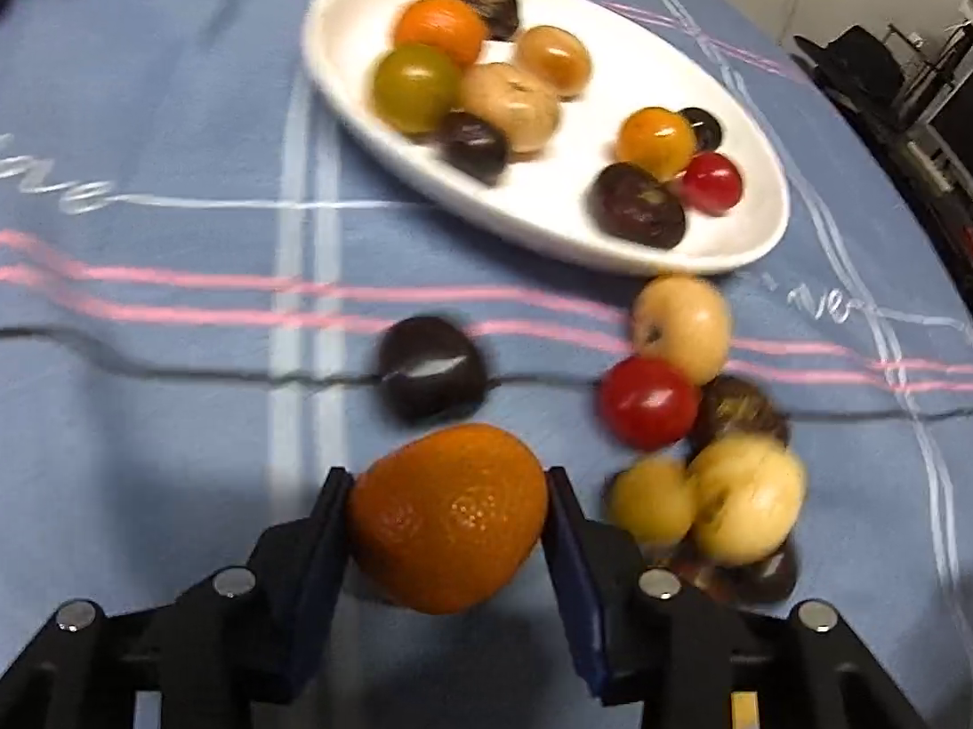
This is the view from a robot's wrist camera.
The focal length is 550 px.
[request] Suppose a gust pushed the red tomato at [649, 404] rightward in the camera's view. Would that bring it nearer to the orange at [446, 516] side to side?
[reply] No
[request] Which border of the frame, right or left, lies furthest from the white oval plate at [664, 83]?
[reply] Left
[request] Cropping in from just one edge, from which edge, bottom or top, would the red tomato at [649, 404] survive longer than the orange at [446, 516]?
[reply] Bottom
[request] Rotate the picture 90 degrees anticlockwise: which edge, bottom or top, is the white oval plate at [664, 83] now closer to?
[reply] Top
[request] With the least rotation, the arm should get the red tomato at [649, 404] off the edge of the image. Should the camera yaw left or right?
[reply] Left
